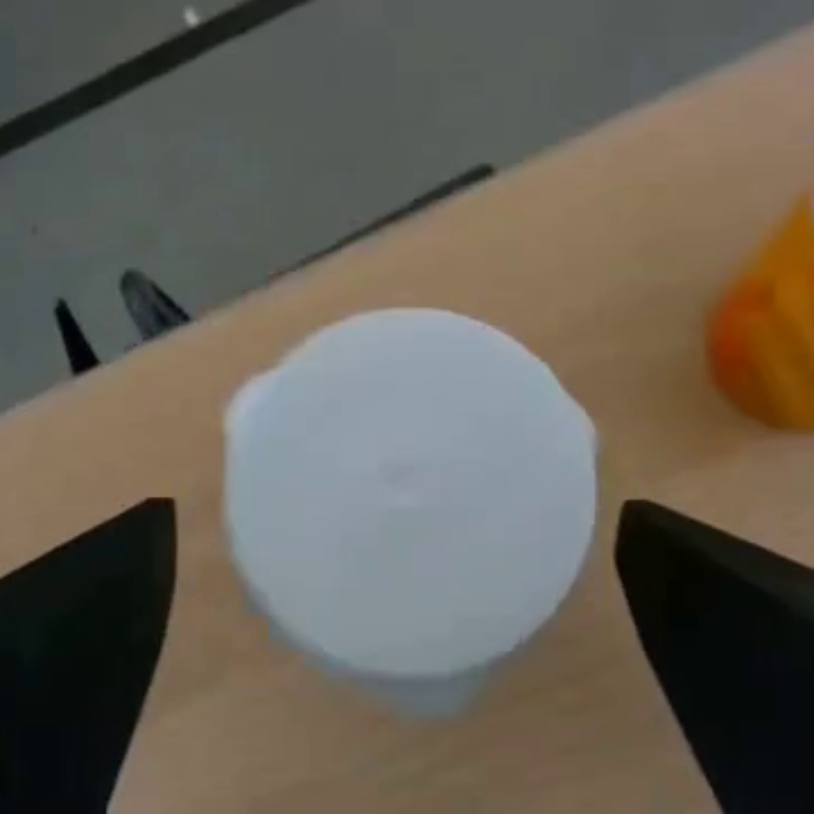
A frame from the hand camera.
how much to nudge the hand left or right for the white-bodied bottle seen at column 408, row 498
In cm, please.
0.4 cm to the left.
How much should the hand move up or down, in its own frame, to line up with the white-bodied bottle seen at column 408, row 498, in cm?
2.1 cm up.
